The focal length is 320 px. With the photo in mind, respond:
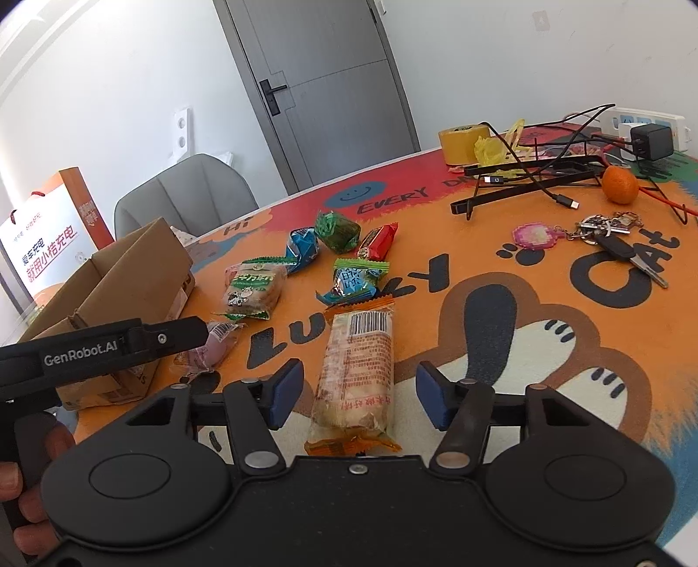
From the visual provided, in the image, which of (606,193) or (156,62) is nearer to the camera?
(606,193)

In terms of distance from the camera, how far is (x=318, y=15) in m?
1.37

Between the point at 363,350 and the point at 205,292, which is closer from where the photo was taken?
the point at 363,350

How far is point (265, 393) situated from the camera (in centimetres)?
9.3

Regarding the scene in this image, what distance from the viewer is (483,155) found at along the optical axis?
371 mm

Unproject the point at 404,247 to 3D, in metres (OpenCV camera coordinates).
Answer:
(0.042, -0.036, 0.295)

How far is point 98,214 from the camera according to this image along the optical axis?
0.48 meters

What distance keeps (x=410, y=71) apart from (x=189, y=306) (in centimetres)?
167.2

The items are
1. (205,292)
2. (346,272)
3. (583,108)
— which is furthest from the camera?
(583,108)

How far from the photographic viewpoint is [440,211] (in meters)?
0.33

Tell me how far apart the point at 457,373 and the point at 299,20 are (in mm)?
2018

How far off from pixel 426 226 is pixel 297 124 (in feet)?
5.61

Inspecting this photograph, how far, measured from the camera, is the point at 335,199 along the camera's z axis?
18.50 inches

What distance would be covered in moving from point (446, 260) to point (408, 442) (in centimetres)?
15.9

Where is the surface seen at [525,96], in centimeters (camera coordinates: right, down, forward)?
(47.4, -54.1, 71.7)

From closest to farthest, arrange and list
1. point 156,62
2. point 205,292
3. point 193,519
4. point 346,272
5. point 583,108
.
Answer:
point 193,519
point 346,272
point 205,292
point 583,108
point 156,62

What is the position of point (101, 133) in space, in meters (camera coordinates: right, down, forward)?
(-1.636, -0.983, 1.417)

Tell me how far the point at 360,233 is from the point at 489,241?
4.89 inches

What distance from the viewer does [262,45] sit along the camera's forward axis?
1418mm

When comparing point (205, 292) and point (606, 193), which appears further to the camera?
point (205, 292)

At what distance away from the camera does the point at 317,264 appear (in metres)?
0.32

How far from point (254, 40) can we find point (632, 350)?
205.3 cm

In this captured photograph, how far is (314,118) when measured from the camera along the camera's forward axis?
1712mm
